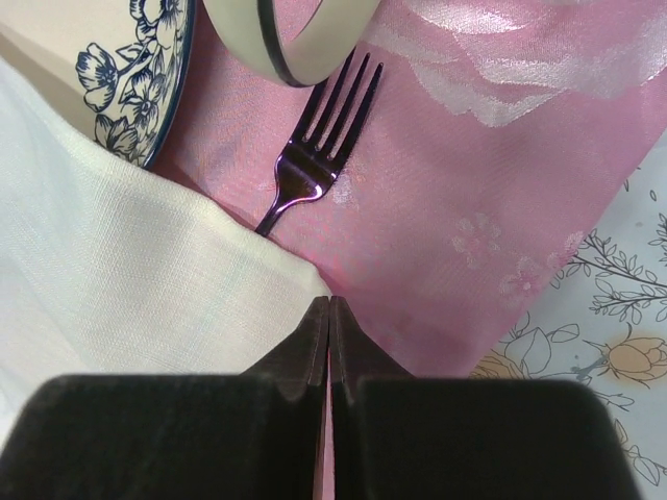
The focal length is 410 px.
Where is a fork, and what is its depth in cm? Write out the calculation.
Pixel: (306, 171)
Endpoints: (293, 133), (346, 161)
Span in pixels = sqrt((346 - 293)**2 + (161 - 133)**2) = 60 px
Real span ~ 2.3 cm
Depth = focal length * real span / span in pixels = 410 * 2.3 / 60 = 15.7 cm
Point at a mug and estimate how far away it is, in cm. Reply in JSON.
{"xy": [244, 23], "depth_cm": 7.4}
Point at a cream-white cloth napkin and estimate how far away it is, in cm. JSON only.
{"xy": [128, 275], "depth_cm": 16.2}
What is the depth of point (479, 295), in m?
0.139
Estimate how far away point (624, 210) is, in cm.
13.2
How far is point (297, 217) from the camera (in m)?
0.160
